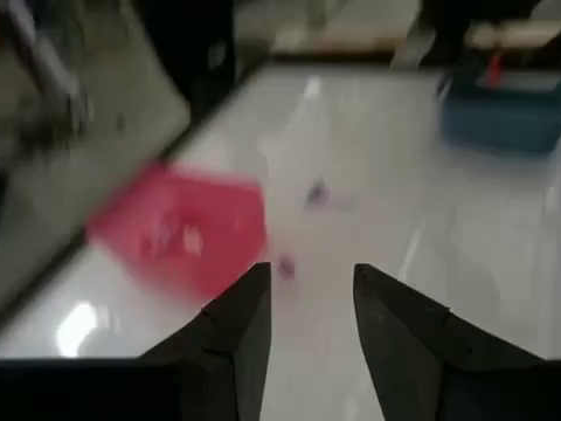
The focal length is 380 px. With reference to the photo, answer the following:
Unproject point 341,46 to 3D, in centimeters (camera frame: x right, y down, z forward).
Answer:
(12.1, -32.4, 74.8)

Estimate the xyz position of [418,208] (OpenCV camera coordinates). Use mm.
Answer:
(156, -2, 427)

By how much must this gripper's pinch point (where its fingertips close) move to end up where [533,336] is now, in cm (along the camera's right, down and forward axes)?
(19.6, 8.2, 19.6)

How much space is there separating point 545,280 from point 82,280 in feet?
1.631

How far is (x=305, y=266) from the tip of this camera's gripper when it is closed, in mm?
297

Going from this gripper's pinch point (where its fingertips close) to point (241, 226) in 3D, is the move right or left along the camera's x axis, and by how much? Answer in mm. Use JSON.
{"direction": "left", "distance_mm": 50}

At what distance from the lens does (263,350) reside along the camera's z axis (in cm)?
8.6

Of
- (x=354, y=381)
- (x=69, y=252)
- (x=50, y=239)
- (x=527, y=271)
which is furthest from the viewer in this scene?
(x=50, y=239)

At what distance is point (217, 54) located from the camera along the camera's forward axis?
1271 millimetres

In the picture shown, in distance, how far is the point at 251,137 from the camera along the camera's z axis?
0.606m

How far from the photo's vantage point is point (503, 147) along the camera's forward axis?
1.512ft

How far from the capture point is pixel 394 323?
76 millimetres

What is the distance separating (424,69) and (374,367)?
0.652 metres

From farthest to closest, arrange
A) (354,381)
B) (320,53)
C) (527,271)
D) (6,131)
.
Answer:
(6,131)
(320,53)
(527,271)
(354,381)

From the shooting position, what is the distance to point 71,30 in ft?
11.292

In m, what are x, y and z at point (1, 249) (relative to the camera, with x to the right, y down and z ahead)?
(-1.442, 0.202, 1.931)

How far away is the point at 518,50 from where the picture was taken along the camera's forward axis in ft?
1.924

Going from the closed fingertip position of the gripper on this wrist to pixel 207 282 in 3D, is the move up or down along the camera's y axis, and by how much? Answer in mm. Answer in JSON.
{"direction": "down", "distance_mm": 50}

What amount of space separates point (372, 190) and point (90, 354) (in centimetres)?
36.1

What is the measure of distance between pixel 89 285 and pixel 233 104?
0.401 metres

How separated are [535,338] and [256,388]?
0.316m

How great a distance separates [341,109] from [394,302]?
0.561 metres

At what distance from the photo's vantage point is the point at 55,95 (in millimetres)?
2926

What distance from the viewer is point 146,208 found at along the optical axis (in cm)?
49.8

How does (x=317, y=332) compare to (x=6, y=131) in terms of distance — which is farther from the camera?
(x=6, y=131)

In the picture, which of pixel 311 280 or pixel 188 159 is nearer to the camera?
pixel 311 280
